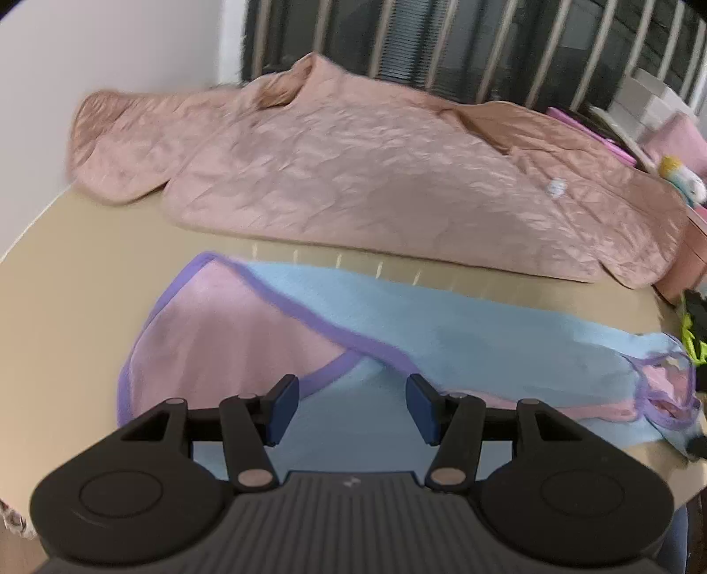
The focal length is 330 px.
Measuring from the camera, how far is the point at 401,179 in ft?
1.242

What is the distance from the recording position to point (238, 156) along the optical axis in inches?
13.38

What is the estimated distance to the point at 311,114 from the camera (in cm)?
49.9

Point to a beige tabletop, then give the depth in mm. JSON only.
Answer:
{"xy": [80, 309], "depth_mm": 189}

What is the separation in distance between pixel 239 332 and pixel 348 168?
0.837 ft

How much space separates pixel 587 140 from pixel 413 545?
27.85 inches

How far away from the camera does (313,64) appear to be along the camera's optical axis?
1.791 feet

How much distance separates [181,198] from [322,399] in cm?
23.6

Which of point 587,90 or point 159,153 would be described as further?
point 587,90

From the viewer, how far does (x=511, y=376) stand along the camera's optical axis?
8.38 inches

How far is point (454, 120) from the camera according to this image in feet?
2.056

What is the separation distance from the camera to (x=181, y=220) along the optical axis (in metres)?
0.267

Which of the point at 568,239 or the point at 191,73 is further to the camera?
the point at 191,73

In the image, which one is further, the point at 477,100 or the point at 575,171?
the point at 477,100

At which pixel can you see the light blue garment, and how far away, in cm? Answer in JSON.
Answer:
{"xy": [464, 336], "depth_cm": 23.4}

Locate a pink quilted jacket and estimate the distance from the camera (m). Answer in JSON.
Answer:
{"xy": [376, 177], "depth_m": 0.369}

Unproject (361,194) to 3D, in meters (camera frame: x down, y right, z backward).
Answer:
(-0.112, 0.008, -0.333)

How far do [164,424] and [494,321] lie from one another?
238 mm

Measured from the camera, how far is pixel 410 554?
0.131 feet

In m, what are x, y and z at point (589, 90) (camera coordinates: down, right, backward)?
(-0.559, 0.625, -0.574)
